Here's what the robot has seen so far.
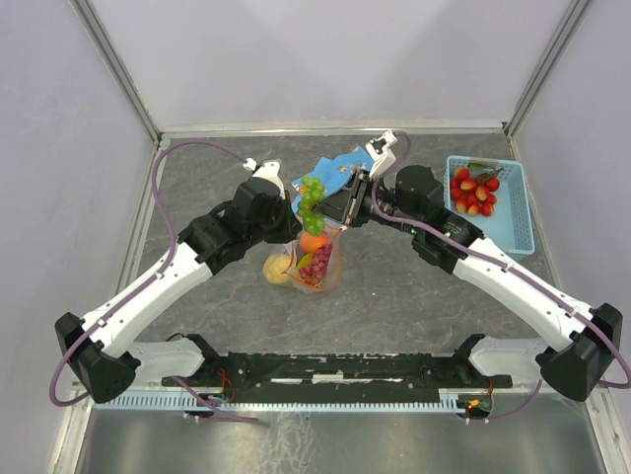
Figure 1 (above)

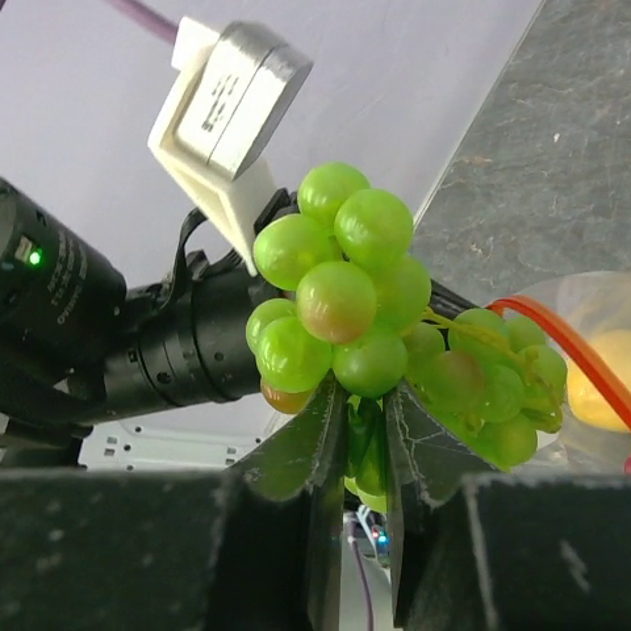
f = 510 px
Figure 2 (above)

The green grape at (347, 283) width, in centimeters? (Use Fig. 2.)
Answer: 1.8 cm
